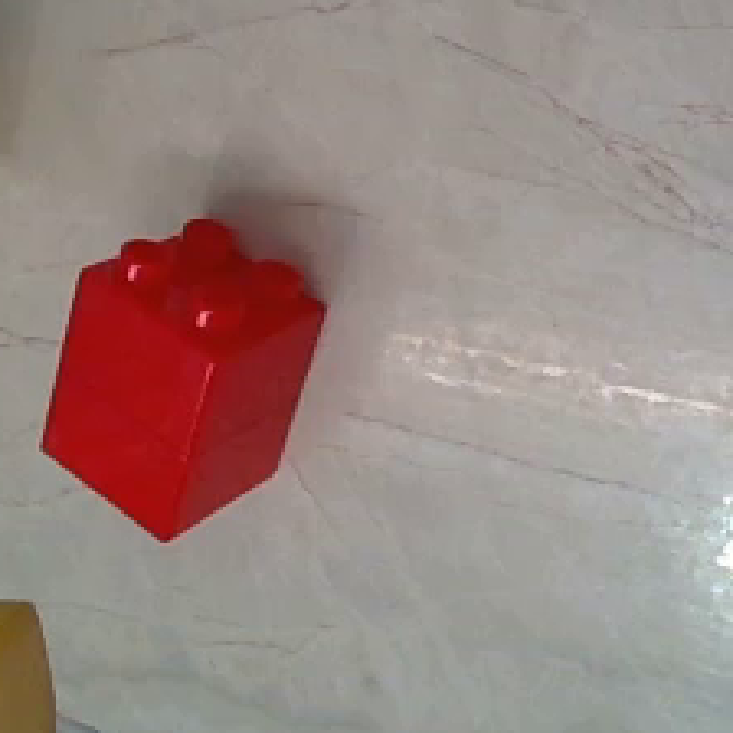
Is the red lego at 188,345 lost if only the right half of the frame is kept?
yes
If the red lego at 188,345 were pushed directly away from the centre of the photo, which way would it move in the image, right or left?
left
